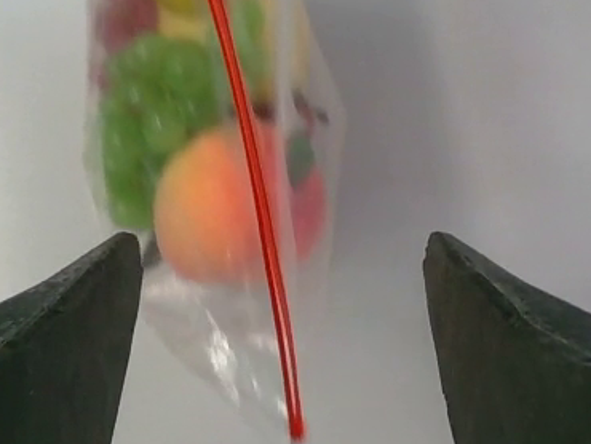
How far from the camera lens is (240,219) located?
252mm

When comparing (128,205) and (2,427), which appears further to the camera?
(128,205)

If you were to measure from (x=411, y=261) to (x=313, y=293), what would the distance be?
7.0cm

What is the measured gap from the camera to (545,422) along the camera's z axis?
0.279 feet

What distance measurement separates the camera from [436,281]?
141mm

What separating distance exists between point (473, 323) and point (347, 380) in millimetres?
295

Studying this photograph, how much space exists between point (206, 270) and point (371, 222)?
186 millimetres

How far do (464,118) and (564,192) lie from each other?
8.9 cm

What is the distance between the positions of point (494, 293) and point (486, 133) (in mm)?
372

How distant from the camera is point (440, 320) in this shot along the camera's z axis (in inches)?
5.46

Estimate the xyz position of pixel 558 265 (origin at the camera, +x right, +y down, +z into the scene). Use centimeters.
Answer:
(18.2, 3.0, 43.7)

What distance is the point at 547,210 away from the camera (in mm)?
446

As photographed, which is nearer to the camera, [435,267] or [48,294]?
[48,294]

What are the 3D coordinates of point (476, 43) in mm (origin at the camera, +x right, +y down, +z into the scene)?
(139, -137, 471)

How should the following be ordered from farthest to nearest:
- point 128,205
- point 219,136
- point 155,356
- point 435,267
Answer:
point 155,356 > point 128,205 > point 219,136 > point 435,267

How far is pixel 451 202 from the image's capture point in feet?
1.433

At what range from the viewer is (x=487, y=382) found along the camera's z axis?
10.7 cm

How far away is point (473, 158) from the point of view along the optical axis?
17.61 inches

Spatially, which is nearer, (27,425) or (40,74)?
(27,425)

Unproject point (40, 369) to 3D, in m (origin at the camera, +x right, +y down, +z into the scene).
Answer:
(-0.036, 0.021, 0.090)

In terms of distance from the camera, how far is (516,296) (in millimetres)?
104

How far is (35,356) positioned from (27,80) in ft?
1.230

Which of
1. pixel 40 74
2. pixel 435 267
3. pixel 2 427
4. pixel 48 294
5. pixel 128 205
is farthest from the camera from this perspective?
pixel 40 74
